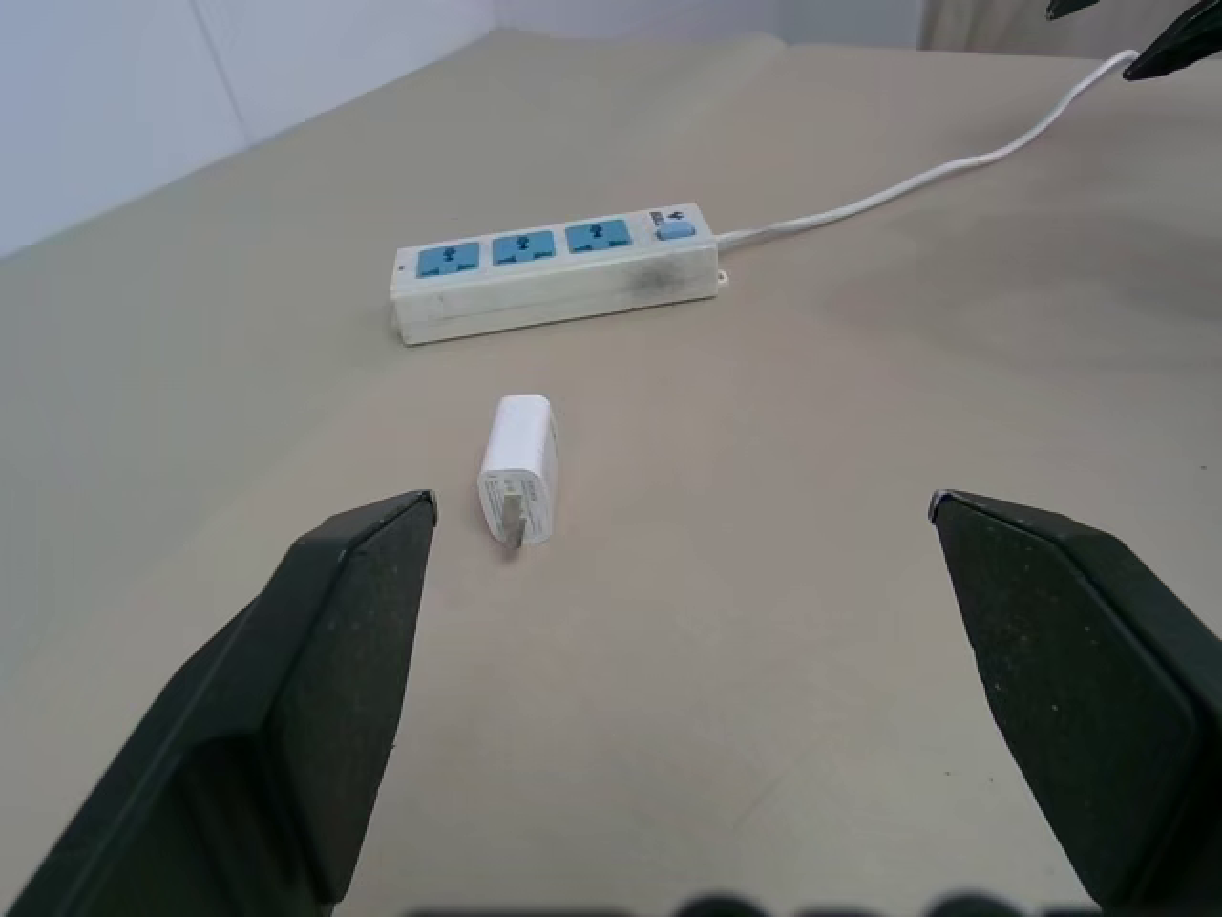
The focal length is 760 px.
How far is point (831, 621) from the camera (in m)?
0.247
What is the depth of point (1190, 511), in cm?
26.5
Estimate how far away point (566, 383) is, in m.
0.361
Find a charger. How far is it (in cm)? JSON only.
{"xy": [522, 470], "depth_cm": 27.0}
